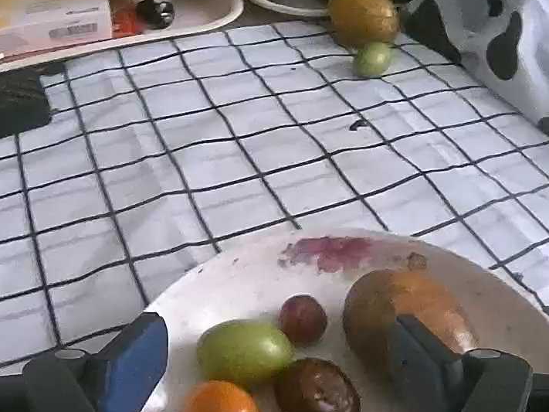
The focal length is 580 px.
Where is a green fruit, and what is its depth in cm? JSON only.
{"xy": [246, 354], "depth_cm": 22.0}
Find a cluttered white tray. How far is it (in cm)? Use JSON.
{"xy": [208, 5], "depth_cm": 51.1}
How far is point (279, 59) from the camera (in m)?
0.458
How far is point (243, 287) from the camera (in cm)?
25.8
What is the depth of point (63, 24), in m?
0.433
